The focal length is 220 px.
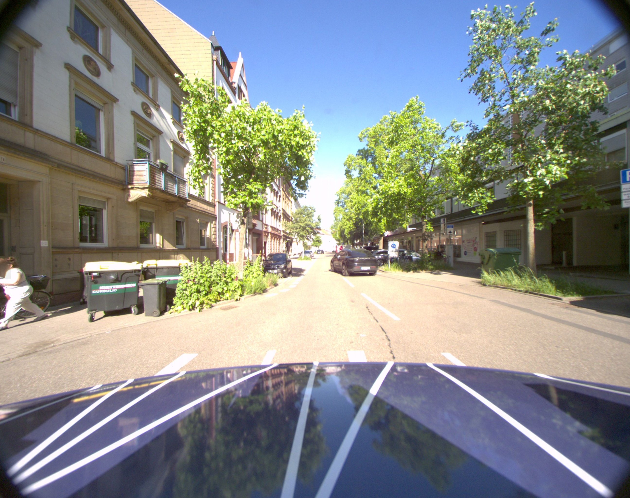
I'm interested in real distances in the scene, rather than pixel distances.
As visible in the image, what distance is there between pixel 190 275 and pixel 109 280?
5.80ft

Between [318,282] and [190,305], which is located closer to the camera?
[190,305]

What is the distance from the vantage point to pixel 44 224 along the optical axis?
613cm

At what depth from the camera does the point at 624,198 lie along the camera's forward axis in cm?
669

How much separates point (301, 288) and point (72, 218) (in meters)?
8.04

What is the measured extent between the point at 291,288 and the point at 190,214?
7748mm

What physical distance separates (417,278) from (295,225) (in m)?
21.2

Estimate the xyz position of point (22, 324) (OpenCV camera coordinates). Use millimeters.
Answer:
(-6819, 1687, 5133)

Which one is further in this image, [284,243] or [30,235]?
[284,243]

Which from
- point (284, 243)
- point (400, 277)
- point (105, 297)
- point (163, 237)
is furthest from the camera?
point (284, 243)

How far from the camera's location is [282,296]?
8442 millimetres

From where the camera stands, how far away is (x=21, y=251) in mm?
6034

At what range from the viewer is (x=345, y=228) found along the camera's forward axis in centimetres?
5532

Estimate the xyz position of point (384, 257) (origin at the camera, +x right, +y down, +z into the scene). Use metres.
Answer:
(6.33, 0.59, 20.38)

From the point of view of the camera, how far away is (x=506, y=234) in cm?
1668

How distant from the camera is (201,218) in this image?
1411cm

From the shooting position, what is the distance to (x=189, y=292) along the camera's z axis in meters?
6.12

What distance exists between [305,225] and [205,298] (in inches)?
972

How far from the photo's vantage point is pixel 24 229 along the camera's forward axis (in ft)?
19.8

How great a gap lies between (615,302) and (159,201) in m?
17.1

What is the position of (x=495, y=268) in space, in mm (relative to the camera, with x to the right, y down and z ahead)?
(8155, 756, 10057)

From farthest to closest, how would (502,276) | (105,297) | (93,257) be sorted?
(502,276), (93,257), (105,297)

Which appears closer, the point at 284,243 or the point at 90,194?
the point at 90,194
